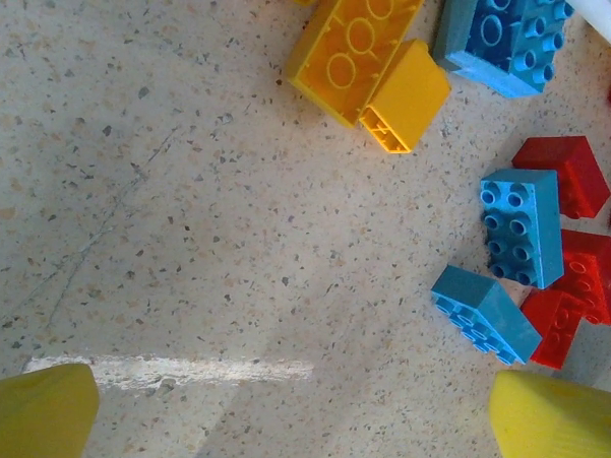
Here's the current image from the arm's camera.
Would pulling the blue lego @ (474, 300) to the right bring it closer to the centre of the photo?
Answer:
No.
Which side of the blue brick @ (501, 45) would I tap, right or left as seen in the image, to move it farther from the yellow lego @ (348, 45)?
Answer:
Left.
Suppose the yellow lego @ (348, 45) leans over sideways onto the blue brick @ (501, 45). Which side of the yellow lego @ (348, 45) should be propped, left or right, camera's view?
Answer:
Right.
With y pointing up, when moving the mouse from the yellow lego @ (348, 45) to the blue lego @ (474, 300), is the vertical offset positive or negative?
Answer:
Negative.
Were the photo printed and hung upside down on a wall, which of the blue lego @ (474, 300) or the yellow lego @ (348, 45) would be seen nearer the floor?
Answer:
The yellow lego.
